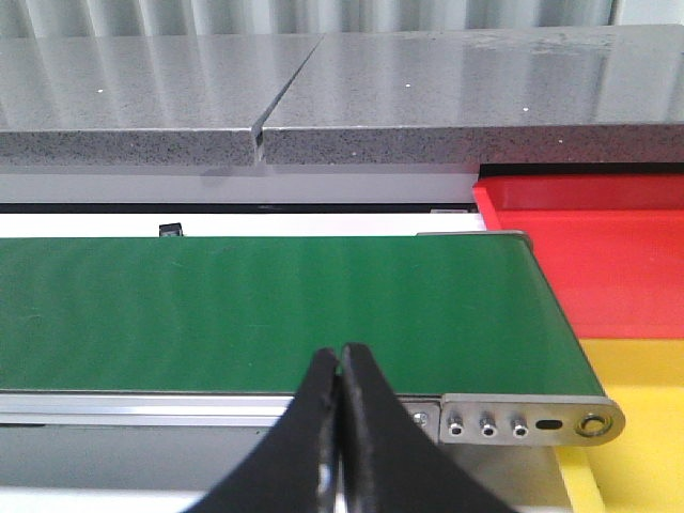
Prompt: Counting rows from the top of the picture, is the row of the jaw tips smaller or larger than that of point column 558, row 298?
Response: Larger

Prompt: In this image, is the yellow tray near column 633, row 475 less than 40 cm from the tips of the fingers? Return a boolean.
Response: True

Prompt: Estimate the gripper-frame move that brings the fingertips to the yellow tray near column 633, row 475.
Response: Right 15.0 cm, then down 13.9 cm, then forward 12.0 cm

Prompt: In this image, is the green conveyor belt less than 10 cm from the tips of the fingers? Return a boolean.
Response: False

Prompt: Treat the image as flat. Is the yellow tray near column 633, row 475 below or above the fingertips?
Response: Below

